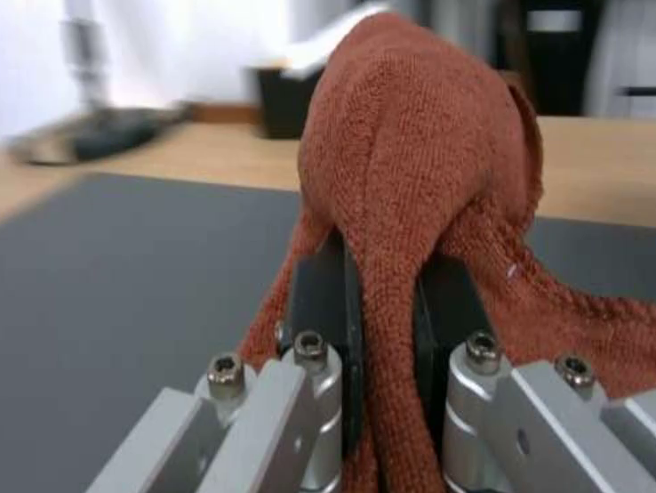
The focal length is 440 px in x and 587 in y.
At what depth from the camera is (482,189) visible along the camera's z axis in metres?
0.137

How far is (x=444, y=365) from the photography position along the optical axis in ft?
0.299

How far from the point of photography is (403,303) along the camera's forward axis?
104 millimetres

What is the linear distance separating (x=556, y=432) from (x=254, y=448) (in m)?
0.046

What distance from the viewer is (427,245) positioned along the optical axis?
112mm

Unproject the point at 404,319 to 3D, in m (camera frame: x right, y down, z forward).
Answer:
(0.018, 0.013, 0.103)

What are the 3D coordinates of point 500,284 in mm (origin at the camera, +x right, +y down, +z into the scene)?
(58, 10, 146)

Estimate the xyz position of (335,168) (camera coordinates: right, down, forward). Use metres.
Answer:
(0.002, -0.017, 0.126)

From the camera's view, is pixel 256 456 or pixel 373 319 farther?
pixel 373 319

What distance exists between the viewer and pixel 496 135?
0.468 feet

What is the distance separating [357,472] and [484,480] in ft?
0.092

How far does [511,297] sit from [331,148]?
72mm

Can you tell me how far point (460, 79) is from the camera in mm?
135

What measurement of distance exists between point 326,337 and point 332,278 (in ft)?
0.059

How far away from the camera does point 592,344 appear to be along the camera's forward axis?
139 mm

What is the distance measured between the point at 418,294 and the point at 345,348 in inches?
0.94

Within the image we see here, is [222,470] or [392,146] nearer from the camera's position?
[222,470]

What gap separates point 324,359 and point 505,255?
0.087 m

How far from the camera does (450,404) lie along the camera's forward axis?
0.088 meters

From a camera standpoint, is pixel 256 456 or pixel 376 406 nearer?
pixel 256 456

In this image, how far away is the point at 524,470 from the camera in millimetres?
74
